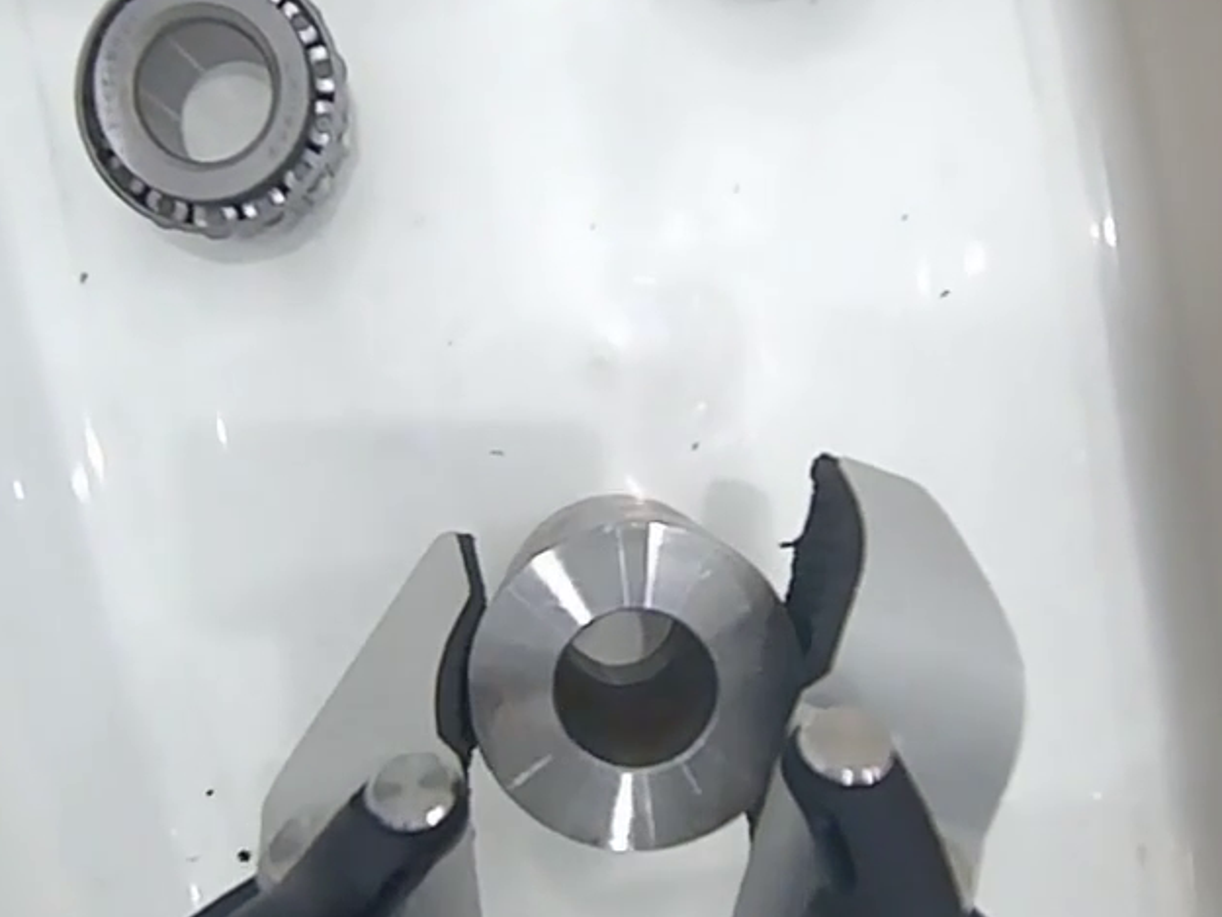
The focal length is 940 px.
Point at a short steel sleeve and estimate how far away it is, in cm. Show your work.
Position in the image: (630, 695)
Endpoints: (574, 838), (689, 522)
Span in the image = √((689 - 574)² + (838 - 522)²) = 336 px
Real span ≈ 3.9 cm
Depth = focal length · real span / span in the image = 940 · 3.9 / 336 = 10.9 cm
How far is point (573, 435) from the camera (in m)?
0.149
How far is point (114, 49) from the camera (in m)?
0.128
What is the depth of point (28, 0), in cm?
14.1
